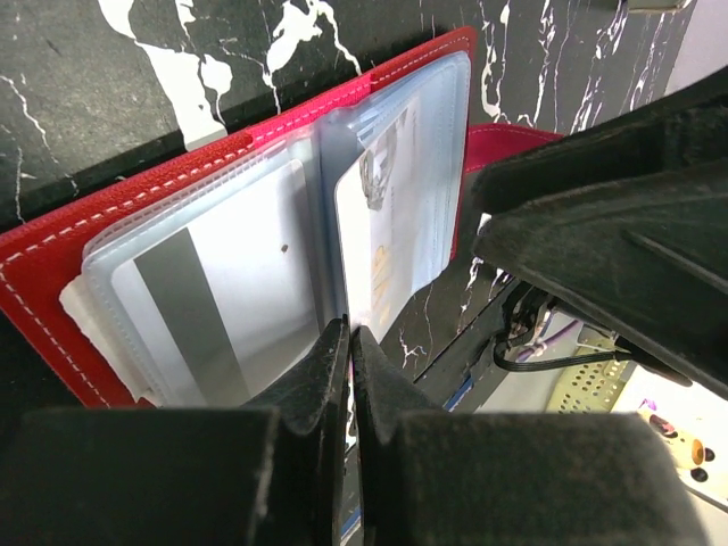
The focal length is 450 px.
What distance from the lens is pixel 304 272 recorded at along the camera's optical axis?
0.13 meters

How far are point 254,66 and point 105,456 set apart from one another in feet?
0.32

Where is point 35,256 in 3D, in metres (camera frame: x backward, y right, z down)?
(-0.081, -0.059, -0.004)

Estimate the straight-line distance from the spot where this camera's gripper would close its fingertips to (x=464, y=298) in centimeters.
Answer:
13.4

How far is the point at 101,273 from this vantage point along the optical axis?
85 mm

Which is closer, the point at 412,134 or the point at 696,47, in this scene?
the point at 412,134

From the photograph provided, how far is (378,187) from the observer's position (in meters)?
0.13

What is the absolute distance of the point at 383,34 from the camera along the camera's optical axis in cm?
13.3

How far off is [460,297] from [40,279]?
0.701 feet

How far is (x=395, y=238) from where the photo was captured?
0.15 metres

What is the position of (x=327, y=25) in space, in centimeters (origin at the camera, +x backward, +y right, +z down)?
(-11.6, -0.8, -6.6)

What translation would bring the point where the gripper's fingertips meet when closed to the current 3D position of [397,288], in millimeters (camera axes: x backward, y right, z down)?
(-17, 17, -14)

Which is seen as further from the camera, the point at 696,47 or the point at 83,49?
the point at 696,47

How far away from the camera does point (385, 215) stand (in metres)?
0.14

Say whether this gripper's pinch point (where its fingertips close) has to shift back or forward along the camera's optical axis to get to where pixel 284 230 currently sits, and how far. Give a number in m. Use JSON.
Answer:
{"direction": "back", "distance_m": 0.031}

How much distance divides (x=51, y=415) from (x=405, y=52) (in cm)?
13.4

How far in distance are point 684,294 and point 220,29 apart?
130mm

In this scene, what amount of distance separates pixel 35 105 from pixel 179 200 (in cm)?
2.9

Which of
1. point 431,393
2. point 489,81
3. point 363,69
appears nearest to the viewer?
point 363,69

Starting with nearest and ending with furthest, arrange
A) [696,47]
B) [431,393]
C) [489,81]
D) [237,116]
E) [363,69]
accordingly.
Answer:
[237,116]
[363,69]
[489,81]
[431,393]
[696,47]

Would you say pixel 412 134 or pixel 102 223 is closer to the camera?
pixel 102 223

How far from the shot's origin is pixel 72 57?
3.07 inches

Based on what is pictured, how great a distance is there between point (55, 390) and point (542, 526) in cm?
10.6

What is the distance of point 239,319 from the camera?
0.12m

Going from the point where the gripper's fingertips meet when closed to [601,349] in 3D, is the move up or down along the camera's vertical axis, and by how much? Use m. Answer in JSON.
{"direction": "down", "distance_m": 0.099}

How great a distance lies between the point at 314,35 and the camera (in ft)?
0.38

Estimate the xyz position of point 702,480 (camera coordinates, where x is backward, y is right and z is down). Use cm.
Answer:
(-231.4, 182.0, 107.3)
